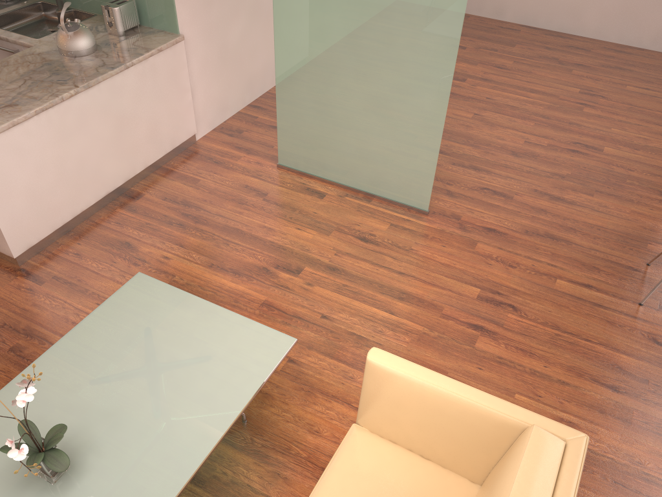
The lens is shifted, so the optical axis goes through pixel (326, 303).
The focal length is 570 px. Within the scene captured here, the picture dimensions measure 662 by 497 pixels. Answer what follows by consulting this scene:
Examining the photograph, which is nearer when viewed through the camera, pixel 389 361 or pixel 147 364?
pixel 389 361

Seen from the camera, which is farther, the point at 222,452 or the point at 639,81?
the point at 639,81

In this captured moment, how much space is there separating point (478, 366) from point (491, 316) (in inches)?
17.2

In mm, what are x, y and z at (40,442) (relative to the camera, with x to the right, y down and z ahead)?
(-1021, 495, 2033)

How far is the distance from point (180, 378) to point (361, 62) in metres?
2.50

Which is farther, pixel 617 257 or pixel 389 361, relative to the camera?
pixel 617 257

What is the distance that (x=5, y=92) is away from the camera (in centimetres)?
356

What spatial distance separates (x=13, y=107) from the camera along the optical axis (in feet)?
11.2

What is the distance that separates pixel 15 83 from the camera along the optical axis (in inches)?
144

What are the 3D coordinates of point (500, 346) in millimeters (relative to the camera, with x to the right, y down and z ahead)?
(1026, 252, 3380)

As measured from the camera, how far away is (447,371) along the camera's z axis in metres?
3.24

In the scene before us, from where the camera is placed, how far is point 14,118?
10.9 ft

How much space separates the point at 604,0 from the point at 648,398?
5622 millimetres

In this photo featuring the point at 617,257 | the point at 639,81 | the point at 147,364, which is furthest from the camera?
the point at 639,81

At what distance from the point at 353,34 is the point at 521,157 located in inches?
79.0

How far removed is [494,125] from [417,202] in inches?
64.8

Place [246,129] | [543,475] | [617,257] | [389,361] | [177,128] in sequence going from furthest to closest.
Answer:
[246,129], [177,128], [617,257], [389,361], [543,475]

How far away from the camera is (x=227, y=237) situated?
4034mm

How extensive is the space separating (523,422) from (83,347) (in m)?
1.88

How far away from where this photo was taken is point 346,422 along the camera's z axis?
9.75 ft

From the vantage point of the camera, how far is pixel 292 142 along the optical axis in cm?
448

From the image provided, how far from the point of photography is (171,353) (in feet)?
8.34

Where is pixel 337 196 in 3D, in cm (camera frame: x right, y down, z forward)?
(8, -83, 443)
